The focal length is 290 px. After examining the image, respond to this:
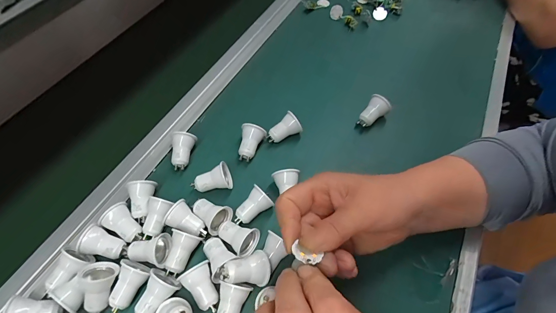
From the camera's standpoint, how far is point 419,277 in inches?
11.92

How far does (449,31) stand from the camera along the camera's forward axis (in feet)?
1.825

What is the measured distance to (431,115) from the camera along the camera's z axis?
27.44 inches

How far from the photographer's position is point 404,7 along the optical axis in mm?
548

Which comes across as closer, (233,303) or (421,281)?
(233,303)

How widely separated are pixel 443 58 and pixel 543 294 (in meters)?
0.488

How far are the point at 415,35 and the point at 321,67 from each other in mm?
205

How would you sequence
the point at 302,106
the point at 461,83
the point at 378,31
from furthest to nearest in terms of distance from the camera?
1. the point at 302,106
2. the point at 461,83
3. the point at 378,31

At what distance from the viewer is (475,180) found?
0.888 ft

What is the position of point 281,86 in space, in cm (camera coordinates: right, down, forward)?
(0.8, -17.6, 73.2)

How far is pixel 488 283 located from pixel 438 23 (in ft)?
1.503

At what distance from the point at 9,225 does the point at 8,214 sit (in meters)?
0.022

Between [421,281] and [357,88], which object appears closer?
[421,281]

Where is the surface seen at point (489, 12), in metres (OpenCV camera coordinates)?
(0.404, -0.274, 0.551)

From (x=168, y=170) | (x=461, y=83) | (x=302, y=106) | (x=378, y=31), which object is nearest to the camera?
(x=168, y=170)

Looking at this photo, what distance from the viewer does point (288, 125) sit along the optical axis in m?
0.384

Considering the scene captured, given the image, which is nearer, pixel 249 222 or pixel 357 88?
pixel 249 222

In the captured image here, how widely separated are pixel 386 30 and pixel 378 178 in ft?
1.337

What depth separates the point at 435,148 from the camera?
743mm

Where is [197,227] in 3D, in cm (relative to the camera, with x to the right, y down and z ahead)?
(-8.8, 7.8, 31.7)

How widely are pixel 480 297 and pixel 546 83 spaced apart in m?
0.540

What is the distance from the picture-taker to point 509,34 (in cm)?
53.7

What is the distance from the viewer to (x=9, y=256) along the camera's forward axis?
0.597 metres
